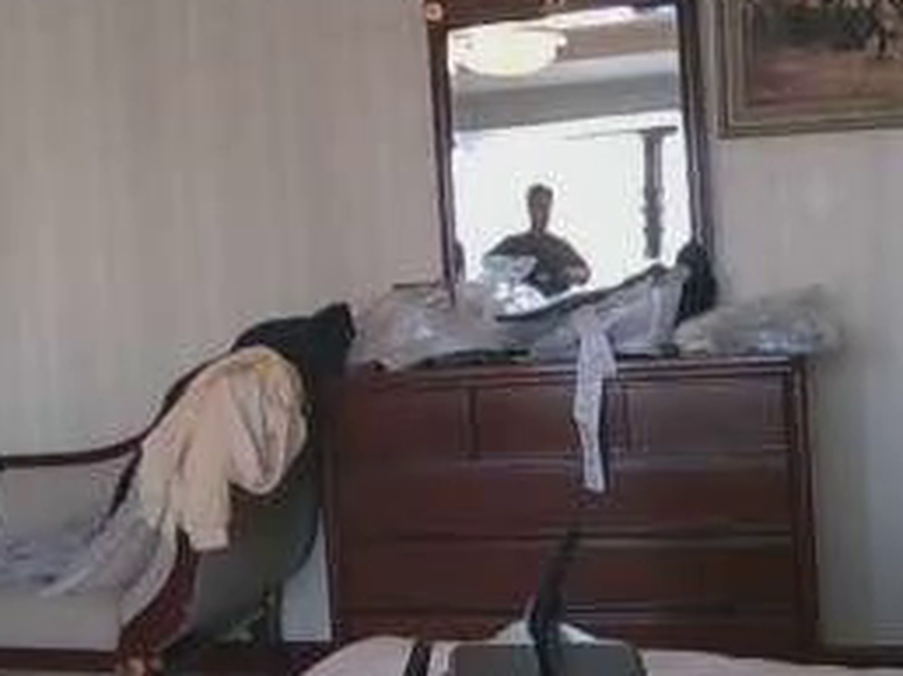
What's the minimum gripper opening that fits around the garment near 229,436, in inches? 11.8 in, roughly.
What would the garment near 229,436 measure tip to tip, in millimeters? Around 471 mm, longest side.
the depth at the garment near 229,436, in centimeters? I'd estimate 309.4 cm.
